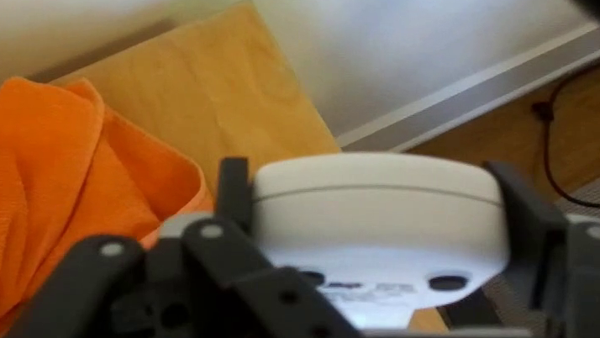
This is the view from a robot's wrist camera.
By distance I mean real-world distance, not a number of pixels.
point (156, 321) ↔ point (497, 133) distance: 1.272 metres
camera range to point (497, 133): 1.308 metres
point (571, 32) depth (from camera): 1.181 metres
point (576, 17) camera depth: 1.118 metres
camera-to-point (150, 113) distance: 0.451 metres
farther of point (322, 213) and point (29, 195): point (29, 195)
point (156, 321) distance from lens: 0.115 metres
